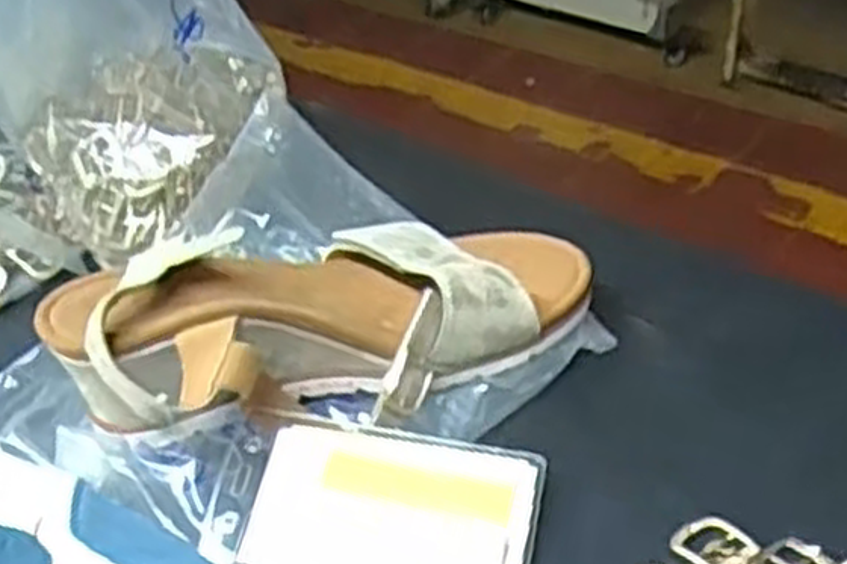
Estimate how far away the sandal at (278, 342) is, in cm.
50.5
